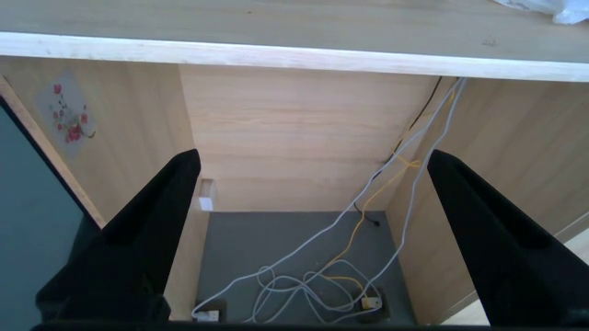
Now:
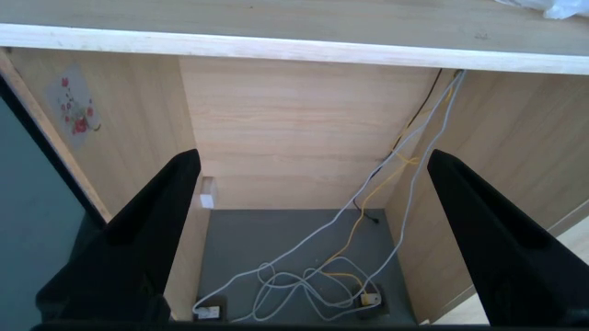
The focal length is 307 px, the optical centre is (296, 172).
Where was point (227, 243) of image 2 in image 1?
[227, 246]
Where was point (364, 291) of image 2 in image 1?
[365, 295]
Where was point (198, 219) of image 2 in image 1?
[197, 221]
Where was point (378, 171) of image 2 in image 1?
[379, 174]
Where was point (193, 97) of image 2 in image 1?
[192, 99]
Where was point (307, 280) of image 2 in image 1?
[308, 284]
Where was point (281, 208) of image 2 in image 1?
[281, 210]
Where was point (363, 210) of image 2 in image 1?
[363, 212]
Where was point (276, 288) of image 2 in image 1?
[276, 291]
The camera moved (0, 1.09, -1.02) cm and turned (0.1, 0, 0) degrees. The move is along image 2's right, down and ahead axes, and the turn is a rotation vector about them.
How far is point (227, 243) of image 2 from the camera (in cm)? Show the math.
Match in image 1: (227, 246)
Lens distortion: small
Corrected for the turn = (227, 246) rotated by (-0.1, 0, 0) degrees = (227, 247)
Parallax in y = 247 − 243 = 4 px, too small to triangulate
Estimated depth ≈ 115.0 cm
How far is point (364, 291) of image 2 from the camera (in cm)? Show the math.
Match in image 1: (365, 295)
Lens distortion: small
Corrected for the turn = (365, 295) rotated by (-0.1, 0, 0) degrees = (365, 296)
Parallax in y = 296 − 291 = 5 px, too small to triangulate
Estimated depth ≈ 108.0 cm
